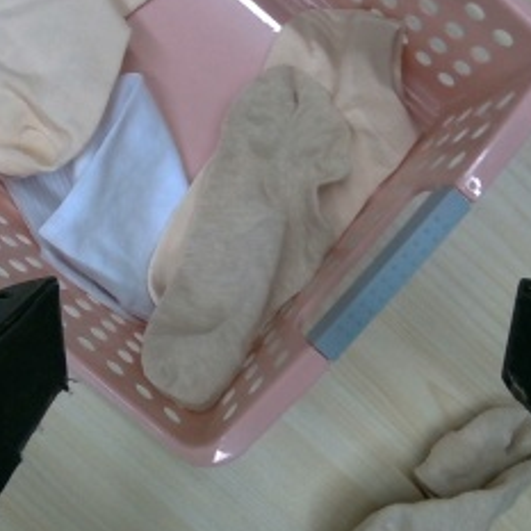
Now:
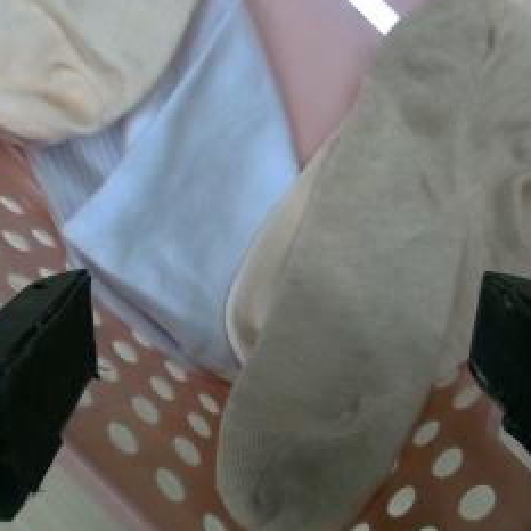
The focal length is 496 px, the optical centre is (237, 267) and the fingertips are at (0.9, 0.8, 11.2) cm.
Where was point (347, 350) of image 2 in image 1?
[219, 292]
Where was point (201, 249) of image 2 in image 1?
[128, 239]
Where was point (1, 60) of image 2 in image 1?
out of view
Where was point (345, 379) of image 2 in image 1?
[217, 308]
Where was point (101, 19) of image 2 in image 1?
[53, 99]
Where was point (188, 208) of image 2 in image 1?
[117, 213]
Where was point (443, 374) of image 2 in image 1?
[282, 303]
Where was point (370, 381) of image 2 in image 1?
[231, 308]
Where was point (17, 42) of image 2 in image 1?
out of view
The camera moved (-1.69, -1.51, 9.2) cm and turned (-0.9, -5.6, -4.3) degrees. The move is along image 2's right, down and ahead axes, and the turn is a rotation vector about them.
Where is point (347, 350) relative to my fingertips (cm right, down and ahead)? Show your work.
Same point in image 1: (219, 292)
Lens distortion: small
Corrected for the turn = (219, 292) rotated by (0.9, 5.6, 4.3) degrees = (266, 285)
Parallax in x = 266 − 347 = -81 px
Pixels from centre = 266 − 237 = 29 px
Depth = (focal length × move right − pixels from centre × move ahead) / parallax = (496 × (-1.69) − 29 × 9.2) / (-81) = (-838.24 − 266.8) / (-81) = -1105.04 / (-81) = 13.6 cm
Right of the camera = (x − centre x) × depth / focal length = (347 − 237) × 13.6 / 496 = 3.0 cm
Down from the camera = (y − centre y) × depth / focal length = (350 − 267) × 13.6 / 496 = 2.3 cm
From the fingertips = (right, down, depth) − fingertips = (3.0, 2.3, 13.6) − (0.9, 0.8, 11.2) = (2.1, 1.5, 2.4) cm
Would closing now pinch that exact spot? no
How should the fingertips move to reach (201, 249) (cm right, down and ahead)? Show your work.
Same point in image 1: (128, 239)
Lens distortion: small
Corrected for the turn = (128, 239) rotated by (0.9, 5.6, 4.3) degrees = (180, 226)
Parallax in y = 226 − 249 = -23 px
Pixels from centre = 226 − 267 = -41 px
Depth = (focal length × move down − pixels from centre × move ahead) / parallax = (496 × (-1.51) − (-41) × 9.2) / (-23) = (-748.96 − (-377.2)) / (-23) = -371.76 / (-23) = 16.2 cm
Right of the camera = (x − centre x) × depth / focal length = (201 − 237) × 16.2 / 496 = -1.2 cm
Down from the camera = (y − centre y) × depth / focal length = (249 − 267) × 16.2 / 496 = -0.6 cm
From the fingertips = (right, down, depth) − fingertips = (-1.2, -0.6, 16.2) − (0.9, 0.8, 11.2) = (-2.1, -1.4, 5.0) cm
Would closing now pinch that exact spot? no
